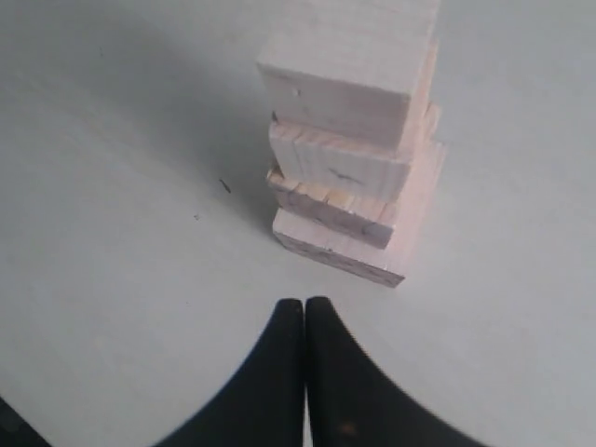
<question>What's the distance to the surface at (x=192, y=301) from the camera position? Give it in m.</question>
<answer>0.336</answer>
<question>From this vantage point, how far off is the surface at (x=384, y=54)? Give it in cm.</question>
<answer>11.2</answer>
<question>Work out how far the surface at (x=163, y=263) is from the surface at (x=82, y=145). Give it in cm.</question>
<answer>12.5</answer>
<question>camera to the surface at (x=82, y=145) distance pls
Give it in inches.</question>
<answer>15.0</answer>
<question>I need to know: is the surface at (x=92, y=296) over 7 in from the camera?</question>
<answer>yes</answer>
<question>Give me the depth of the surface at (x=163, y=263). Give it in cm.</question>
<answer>34.6</answer>
